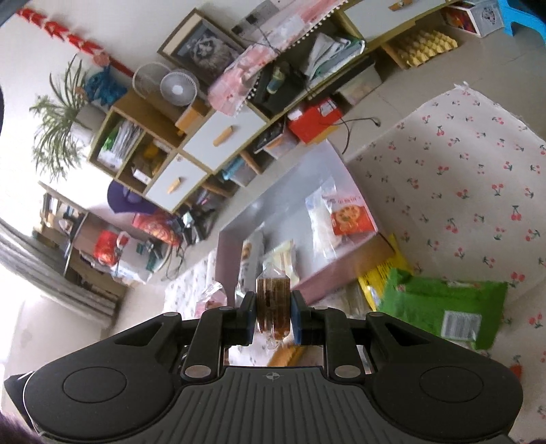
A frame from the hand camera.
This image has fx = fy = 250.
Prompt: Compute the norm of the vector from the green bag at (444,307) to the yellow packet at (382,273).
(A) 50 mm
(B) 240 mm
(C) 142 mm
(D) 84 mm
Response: D

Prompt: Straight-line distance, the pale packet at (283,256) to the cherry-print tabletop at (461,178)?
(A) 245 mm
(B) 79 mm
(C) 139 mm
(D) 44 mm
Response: A

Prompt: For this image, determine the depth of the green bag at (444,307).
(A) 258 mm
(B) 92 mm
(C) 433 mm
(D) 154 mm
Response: D

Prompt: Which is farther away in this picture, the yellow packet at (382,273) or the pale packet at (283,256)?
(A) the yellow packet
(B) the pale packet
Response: B

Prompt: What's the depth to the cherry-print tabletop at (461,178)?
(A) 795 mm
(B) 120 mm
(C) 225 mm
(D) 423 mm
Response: C

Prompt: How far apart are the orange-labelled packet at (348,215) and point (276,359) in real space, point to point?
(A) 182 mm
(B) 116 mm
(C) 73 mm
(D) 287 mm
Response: A

